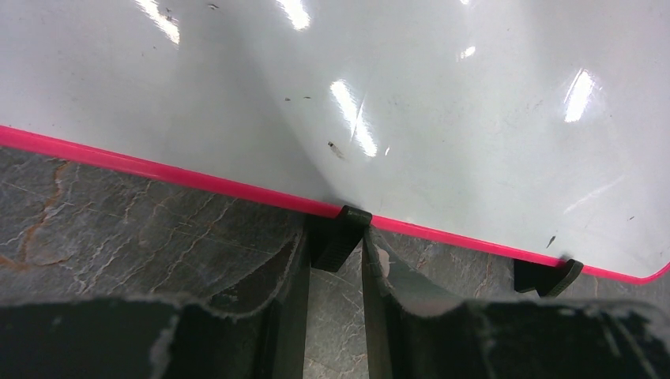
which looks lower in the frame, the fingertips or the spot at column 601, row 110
the fingertips
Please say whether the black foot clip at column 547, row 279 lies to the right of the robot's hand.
yes
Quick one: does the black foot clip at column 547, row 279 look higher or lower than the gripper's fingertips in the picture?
lower
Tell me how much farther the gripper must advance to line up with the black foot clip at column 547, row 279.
0.4 inches
